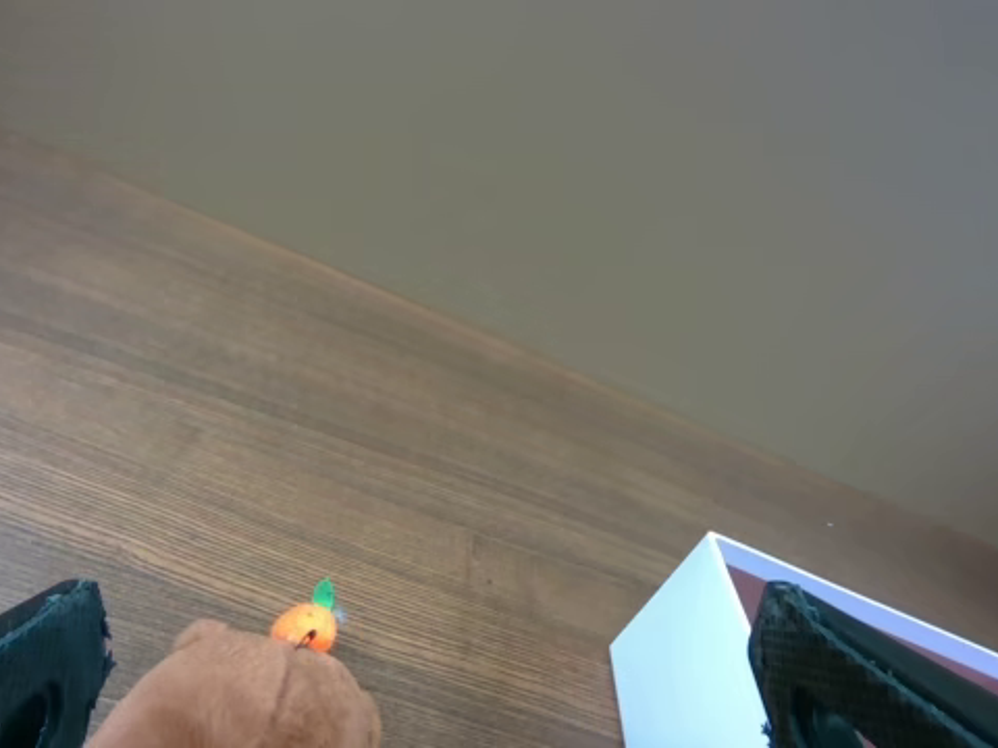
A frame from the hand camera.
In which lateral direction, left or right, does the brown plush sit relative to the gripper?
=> left
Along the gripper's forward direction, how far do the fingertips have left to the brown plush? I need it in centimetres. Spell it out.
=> five centimetres
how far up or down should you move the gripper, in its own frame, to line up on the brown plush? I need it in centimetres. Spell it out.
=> eight centimetres down
